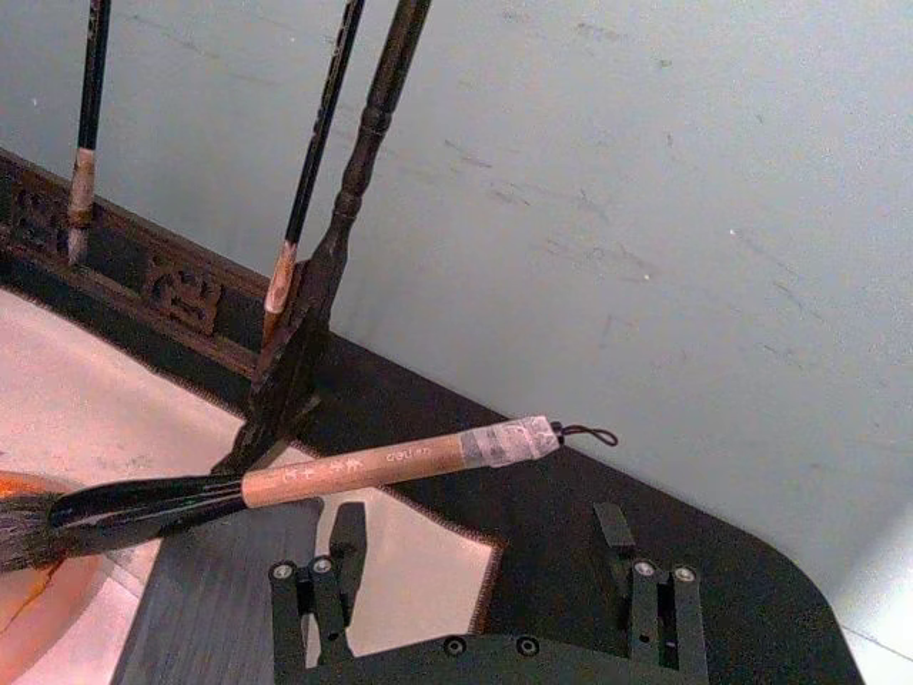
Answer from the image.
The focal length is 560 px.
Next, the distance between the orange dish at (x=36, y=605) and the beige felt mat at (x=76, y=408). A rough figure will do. ~136mm
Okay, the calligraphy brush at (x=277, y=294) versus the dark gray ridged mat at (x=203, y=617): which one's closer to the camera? the dark gray ridged mat
